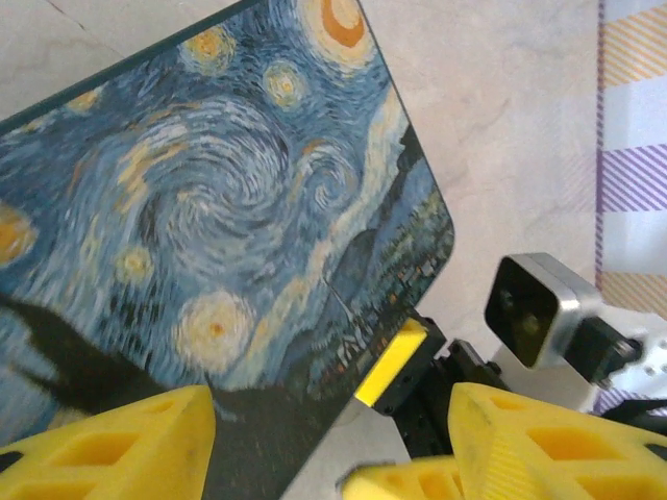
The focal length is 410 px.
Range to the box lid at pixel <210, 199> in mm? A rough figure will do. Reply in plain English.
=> 112 mm from the camera.
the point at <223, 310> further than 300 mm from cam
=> Nope
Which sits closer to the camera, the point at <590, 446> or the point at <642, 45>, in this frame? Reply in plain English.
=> I'd say the point at <590, 446>.
